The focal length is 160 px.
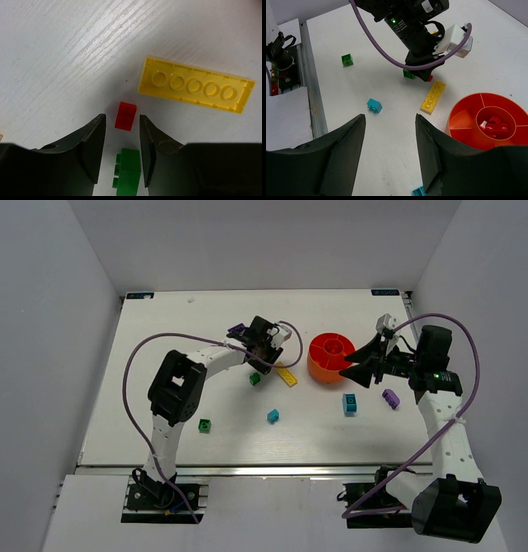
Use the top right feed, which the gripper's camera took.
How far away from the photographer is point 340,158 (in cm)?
8.5

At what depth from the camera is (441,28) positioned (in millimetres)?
339

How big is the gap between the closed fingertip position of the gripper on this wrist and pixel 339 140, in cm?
6.8

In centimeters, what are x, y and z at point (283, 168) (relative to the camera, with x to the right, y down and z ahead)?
(-3.4, 2.0, 4.7)

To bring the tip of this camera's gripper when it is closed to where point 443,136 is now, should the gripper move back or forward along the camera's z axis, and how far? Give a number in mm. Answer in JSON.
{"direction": "back", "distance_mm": 56}

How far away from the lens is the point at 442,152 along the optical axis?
68 mm

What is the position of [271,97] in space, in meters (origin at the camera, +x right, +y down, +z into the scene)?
(-0.414, -0.011, 0.520)

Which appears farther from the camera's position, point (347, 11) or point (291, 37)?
point (347, 11)

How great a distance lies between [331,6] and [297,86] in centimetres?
46.4

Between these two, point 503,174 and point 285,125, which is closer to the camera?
point 503,174

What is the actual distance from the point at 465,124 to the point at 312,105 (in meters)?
0.437

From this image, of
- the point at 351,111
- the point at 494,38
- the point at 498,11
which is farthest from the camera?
the point at 498,11

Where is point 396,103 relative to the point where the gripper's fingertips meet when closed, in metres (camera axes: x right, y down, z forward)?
(0.004, -0.009, 0.300)

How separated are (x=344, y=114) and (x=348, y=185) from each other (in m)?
0.374

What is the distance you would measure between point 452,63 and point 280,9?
2.506ft

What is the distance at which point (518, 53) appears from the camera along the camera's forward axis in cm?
47.3

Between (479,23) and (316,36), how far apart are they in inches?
24.90

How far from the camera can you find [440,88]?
17.29 inches

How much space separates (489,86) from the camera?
0.433m

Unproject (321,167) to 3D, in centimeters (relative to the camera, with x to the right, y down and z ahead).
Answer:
(-3.0, 2.7, 6.4)

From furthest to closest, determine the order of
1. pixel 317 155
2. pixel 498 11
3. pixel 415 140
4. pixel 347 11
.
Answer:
pixel 347 11
pixel 498 11
pixel 415 140
pixel 317 155

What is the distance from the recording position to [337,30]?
2.145 feet

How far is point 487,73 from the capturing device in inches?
17.89

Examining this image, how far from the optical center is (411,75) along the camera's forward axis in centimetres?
46.7

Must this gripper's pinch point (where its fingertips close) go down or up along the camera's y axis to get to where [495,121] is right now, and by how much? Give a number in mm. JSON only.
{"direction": "down", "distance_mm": 23}

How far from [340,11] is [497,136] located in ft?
2.545

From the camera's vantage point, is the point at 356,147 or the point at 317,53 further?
the point at 317,53
